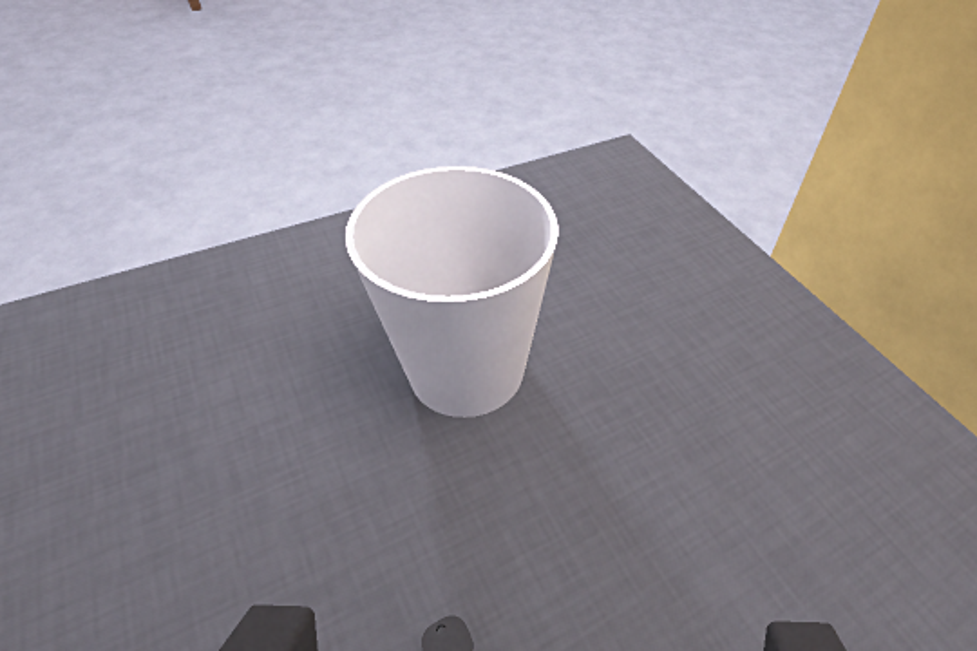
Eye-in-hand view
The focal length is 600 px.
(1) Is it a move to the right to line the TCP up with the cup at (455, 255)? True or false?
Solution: False.
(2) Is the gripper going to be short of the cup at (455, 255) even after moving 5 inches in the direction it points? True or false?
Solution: True.
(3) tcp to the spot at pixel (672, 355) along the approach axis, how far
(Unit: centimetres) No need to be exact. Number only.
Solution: 26
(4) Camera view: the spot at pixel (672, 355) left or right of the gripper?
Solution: right
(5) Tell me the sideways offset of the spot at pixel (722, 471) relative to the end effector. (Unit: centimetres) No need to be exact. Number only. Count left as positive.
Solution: -8
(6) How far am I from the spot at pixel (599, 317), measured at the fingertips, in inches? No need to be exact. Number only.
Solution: 11
